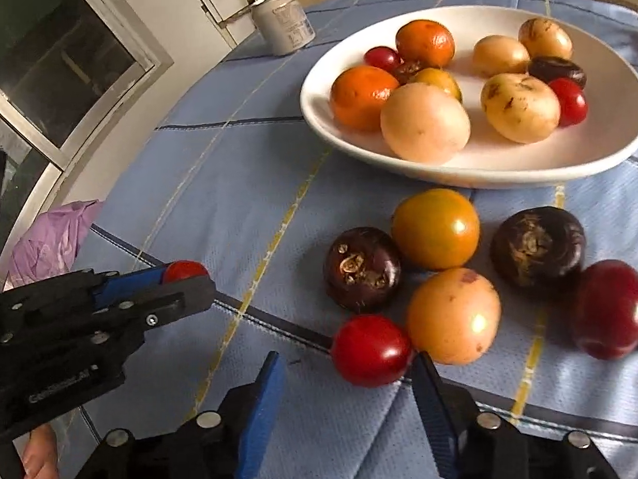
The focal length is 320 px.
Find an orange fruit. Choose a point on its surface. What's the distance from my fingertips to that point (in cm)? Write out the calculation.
Where the fingertips would meet: pixel (349, 368), depth ≈ 12.9 cm
Orange fruit: pixel (435, 229), depth ≈ 12.5 cm
Forward = object depth - fingertip depth = 12.5 - 12.9 = -0.4 cm
Right of the fingertips ≈ 3.5 cm
Down from the fingertips ≈ -5.8 cm
Distance = √(forward² + right² + down²) = √((-0.4)² + 3.5² + (-5.8)²) = 6.8 cm
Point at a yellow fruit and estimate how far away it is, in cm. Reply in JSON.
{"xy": [454, 317], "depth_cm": 11.3}
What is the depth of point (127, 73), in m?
0.855
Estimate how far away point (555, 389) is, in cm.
10.9
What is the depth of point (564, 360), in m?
0.113
